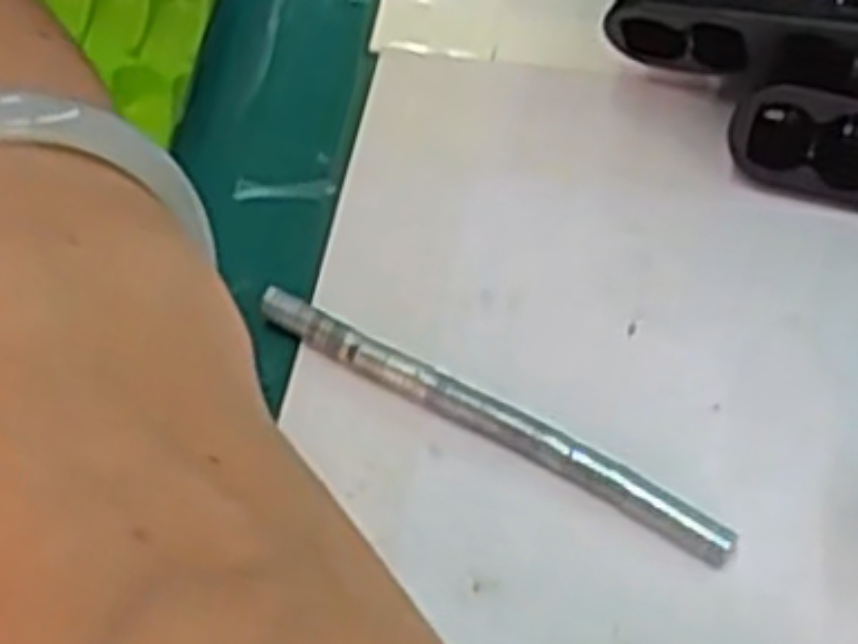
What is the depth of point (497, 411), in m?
0.24
